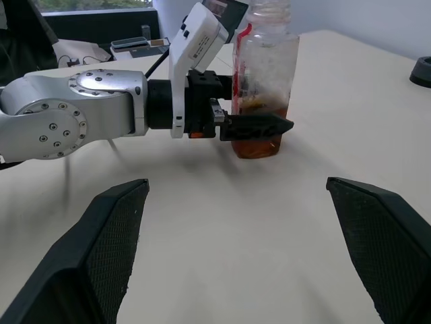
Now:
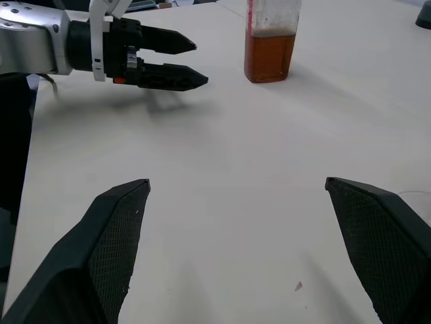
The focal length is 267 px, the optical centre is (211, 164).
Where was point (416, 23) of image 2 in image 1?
[410, 79]
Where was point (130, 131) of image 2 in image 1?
hidden
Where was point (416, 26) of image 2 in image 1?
[411, 83]
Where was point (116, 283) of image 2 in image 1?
on the gripper
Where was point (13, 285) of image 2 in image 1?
out of view
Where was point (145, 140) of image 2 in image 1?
hidden
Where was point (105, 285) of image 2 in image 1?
on the gripper
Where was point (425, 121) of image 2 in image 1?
out of view
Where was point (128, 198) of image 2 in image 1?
on the gripper
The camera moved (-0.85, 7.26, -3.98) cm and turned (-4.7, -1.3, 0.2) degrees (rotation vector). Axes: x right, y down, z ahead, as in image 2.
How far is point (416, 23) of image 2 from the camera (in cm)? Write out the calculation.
In image 1: (410, 79)
Lens distortion: small
With the camera's turn undone = (410, 79) rotated by (4.7, 1.3, -0.2) degrees = (426, 52)
Shift in y = 52 - 23 = 29 px
Pixels from centre = 52 - 164 = -112 px
Depth = (focal length · move down - pixels from centre · move ahead) / shift = (267 · 7.26 - (-112) · (-3.98)) / 29 = (1938.42 - 445.76) / 29 = 1492.66 / 29 = 51.5 cm
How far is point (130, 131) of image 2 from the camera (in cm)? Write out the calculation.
In image 1: hidden, so can't triangulate
Estimated depth ≈ 27.4 cm
